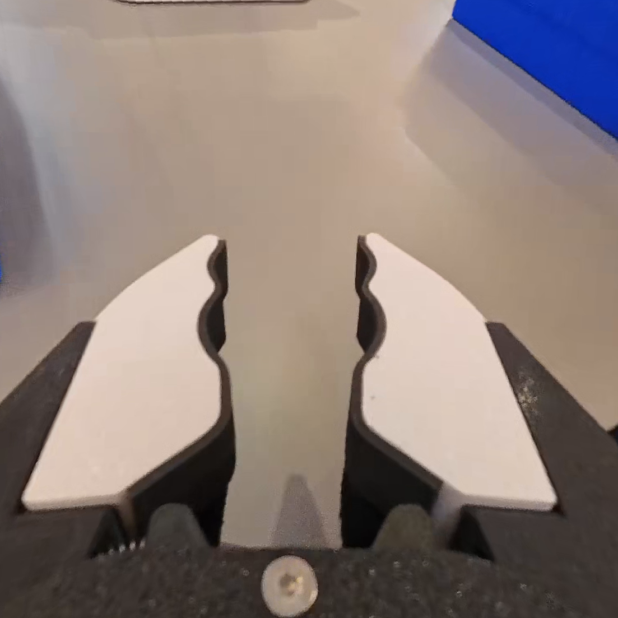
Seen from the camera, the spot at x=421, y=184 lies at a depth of 31.9cm.
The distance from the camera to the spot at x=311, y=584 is 5.3cm.
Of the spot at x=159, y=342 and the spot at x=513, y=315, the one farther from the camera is the spot at x=513, y=315.
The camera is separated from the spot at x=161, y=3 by 41.2cm.
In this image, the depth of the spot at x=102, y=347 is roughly 8.6cm.
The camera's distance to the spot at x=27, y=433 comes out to 7.0cm.
